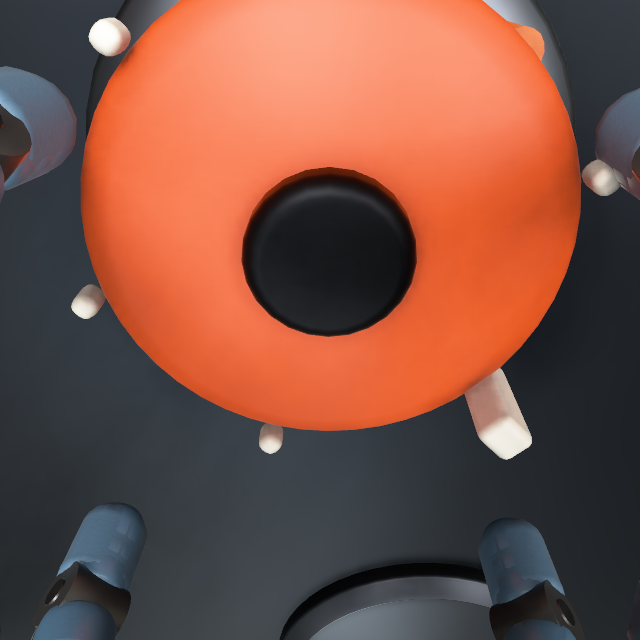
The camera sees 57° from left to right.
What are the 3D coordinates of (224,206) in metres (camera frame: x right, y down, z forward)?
(-0.017, -0.020, 0.107)

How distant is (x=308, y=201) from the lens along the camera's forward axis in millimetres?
99

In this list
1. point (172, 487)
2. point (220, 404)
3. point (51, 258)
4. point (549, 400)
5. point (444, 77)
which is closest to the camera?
point (444, 77)

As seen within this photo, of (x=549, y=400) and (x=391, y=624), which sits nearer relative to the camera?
(x=549, y=400)

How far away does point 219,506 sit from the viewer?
227 millimetres

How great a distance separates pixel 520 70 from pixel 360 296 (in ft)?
0.15

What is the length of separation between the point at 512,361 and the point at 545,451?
4.3cm

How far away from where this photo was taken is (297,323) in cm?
11.1

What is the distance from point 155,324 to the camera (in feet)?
0.39

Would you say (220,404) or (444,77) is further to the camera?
(220,404)

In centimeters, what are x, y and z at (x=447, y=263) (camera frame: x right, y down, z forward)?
(2.4, -1.1, 11.2)

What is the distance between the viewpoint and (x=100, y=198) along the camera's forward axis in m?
0.11

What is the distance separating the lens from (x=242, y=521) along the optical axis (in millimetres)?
231

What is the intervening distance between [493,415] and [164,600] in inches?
7.88

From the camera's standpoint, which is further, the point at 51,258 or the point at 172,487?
the point at 172,487

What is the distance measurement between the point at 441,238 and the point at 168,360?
6.1cm

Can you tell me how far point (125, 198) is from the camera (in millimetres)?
106

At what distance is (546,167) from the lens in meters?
0.10

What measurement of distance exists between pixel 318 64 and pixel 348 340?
0.172 feet

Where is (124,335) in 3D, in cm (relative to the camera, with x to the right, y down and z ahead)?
(-6.2, 0.5, 18.9)

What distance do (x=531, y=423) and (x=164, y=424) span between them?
0.418 feet

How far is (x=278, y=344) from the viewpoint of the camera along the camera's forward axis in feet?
0.40

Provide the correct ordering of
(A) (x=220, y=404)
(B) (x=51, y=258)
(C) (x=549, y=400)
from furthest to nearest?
(C) (x=549, y=400)
(B) (x=51, y=258)
(A) (x=220, y=404)
